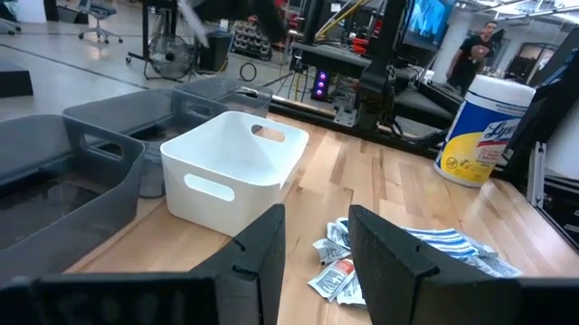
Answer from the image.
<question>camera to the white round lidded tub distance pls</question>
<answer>Approximately 54.7 cm.</answer>
